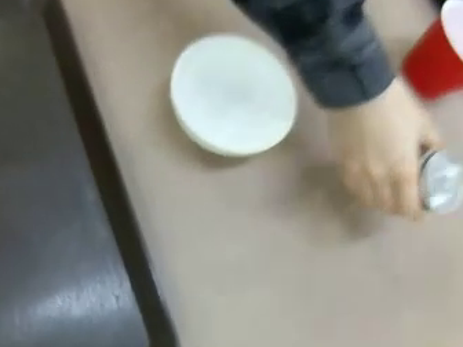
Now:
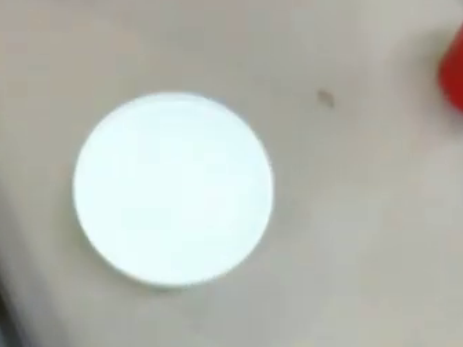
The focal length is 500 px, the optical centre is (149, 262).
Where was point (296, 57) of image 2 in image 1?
hidden
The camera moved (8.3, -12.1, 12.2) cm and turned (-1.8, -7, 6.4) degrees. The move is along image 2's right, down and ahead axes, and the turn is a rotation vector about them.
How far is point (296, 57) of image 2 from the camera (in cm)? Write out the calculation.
Same point in image 1: hidden, so can't triangulate
Depth ≈ 36.8 cm
